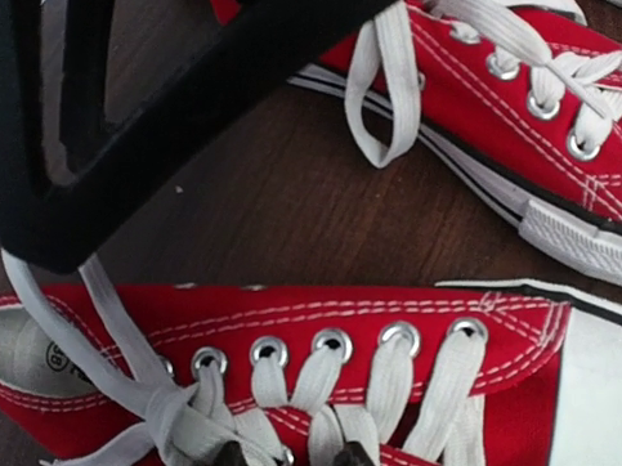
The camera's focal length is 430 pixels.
- From the camera's view, which way, left or right, would the gripper need to slide to meet the shoe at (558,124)?
= right
- For someone facing the lens head-on, which arm, left or right, could reach the shoe without crossing their body?
= left
- When the gripper slides sideways to push the white rubber toe cap at (618,461), which side of the gripper leads, left or right, from the camera's view?
= right
- For a person standing where the camera is and facing the same way, which hand, left or right, is nearer to the white rubber toe cap at (618,461)?
= right
